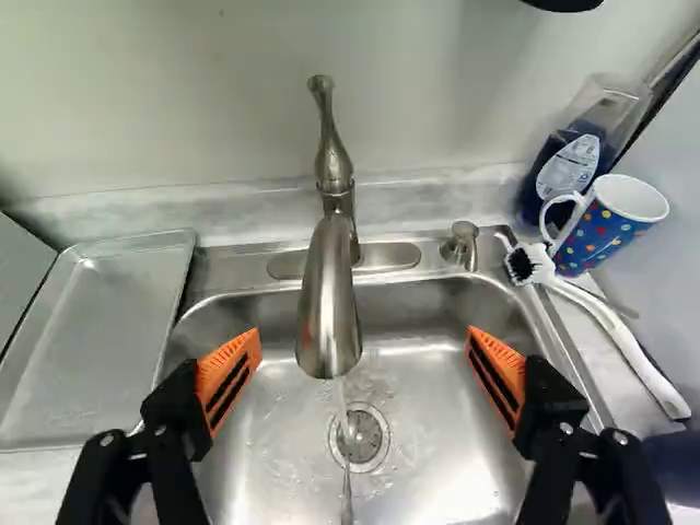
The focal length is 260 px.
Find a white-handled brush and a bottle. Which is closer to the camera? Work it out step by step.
White-handled brush: pixel (528, 263), depth ~ 38.7 cm
Bottle: pixel (580, 152), depth ~ 34.2 cm
Comparison: 34.2 < 38.7
Closer to the camera: bottle
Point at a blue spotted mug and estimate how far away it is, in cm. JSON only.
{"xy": [620, 207], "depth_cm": 32.2}
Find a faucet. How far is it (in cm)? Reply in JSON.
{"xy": [329, 345], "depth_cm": 18.2}
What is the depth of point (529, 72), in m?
0.329
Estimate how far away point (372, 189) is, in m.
0.436
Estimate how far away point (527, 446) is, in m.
0.114
